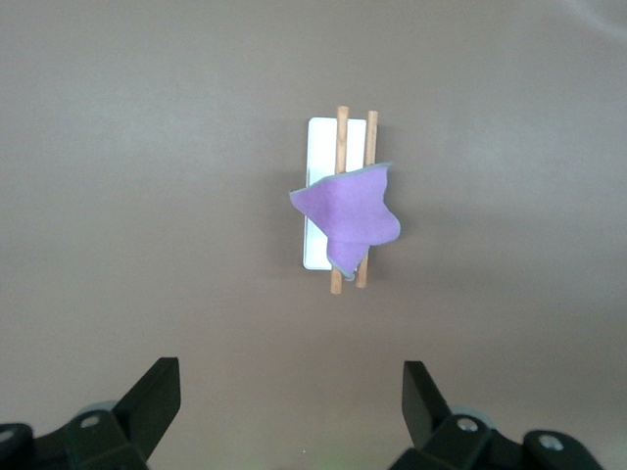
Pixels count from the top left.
> How far from the camera would you say the rack at column 318, row 147 is?
It's roughly 0.596 meters from the lens.
> what is distance between the spot at pixel column 49, row 439 and the rack at column 318, row 147
Straight line: 0.536 meters.
> Which would the camera see as farther away: the spot at pixel column 161, row 429 or the towel at column 353, row 211?
The towel at column 353, row 211 is the more distant one.
> How far does the spot at pixel column 74, row 84 lie from the point of view of this shot?
Somewhere near 0.560 meters.
> Can you tell me which is farther away, the spot at pixel column 49, row 439 or the spot at pixel column 422, row 202?
The farther one is the spot at pixel column 422, row 202.
